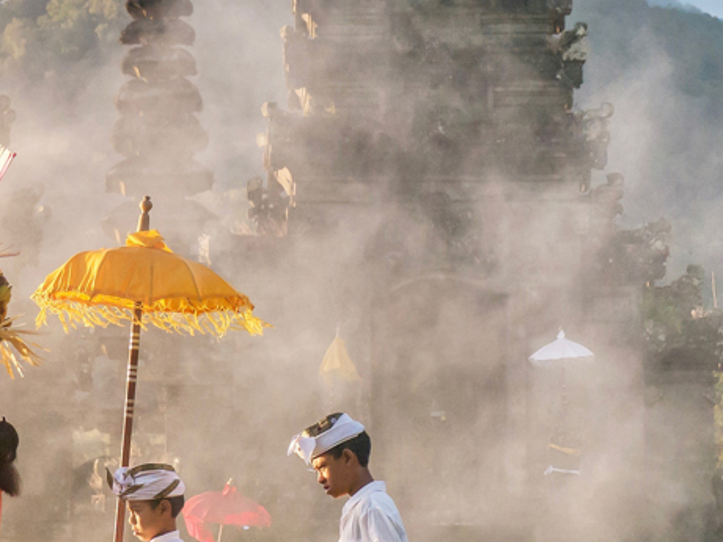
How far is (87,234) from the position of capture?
2341cm

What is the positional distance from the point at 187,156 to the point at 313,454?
1379 centimetres

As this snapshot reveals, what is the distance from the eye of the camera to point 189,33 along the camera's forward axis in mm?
20512

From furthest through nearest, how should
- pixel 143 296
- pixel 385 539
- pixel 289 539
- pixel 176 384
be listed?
pixel 176 384 → pixel 289 539 → pixel 143 296 → pixel 385 539

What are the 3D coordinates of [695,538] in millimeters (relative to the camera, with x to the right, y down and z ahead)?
(3782, 3025, 15742)

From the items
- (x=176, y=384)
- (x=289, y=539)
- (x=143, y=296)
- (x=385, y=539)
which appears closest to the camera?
(x=385, y=539)

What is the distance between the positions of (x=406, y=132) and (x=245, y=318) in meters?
9.96

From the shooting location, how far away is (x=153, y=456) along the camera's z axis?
724 inches

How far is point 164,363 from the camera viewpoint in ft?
59.4

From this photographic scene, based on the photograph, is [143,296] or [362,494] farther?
[143,296]

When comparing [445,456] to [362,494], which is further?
[445,456]

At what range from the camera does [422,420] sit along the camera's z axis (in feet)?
59.9

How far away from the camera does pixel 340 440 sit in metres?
6.43

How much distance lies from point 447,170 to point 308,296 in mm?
2452

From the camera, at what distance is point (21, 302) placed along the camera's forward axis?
21696 millimetres

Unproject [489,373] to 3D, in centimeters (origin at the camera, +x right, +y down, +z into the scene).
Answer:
(168, 134, 1827)

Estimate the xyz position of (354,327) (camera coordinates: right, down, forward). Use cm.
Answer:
(-9, 73, 1798)

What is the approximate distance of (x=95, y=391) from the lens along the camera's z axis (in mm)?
18351

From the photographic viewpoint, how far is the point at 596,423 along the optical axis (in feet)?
57.6

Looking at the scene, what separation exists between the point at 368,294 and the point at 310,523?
3575 mm

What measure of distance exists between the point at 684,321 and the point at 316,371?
4723 mm

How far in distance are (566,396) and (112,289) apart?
1088 cm

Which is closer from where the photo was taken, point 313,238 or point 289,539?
point 289,539
